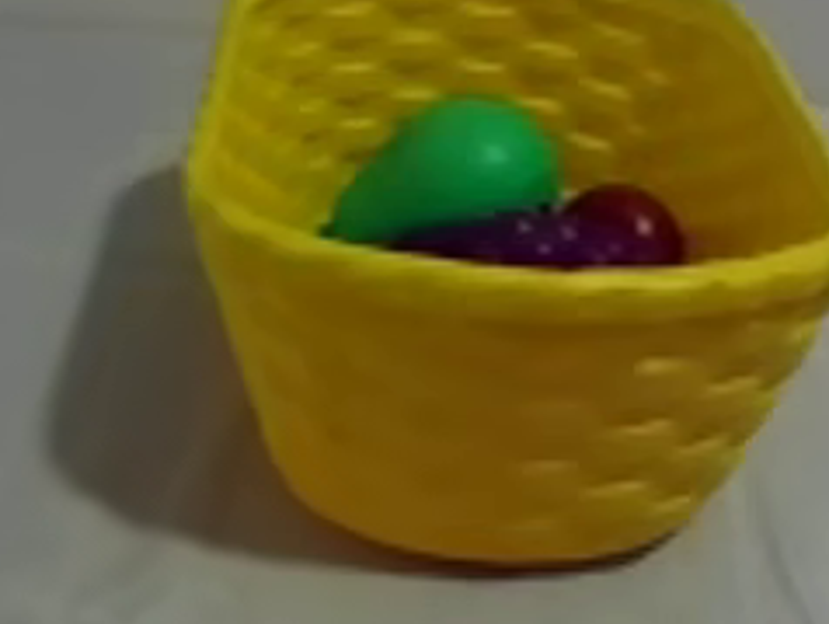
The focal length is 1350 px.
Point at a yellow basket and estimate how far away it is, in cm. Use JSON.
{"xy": [513, 409], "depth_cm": 33.9}
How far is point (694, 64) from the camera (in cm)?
47.7
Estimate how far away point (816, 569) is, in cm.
39.1
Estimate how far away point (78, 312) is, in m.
0.498
